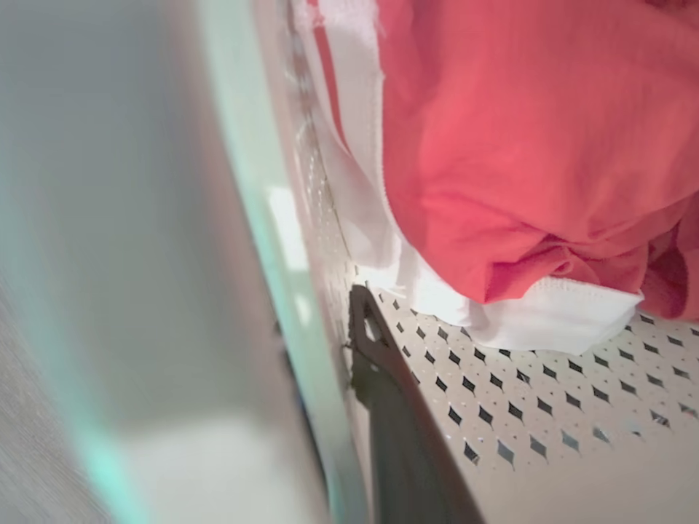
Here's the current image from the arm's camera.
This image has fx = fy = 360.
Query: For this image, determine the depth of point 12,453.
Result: About 41.7 cm
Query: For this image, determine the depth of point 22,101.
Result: About 26.9 cm
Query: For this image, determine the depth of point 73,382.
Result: About 38.4 cm
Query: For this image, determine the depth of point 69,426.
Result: About 41.2 cm
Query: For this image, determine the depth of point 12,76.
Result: About 26.1 cm
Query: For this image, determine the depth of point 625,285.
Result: About 15.4 cm
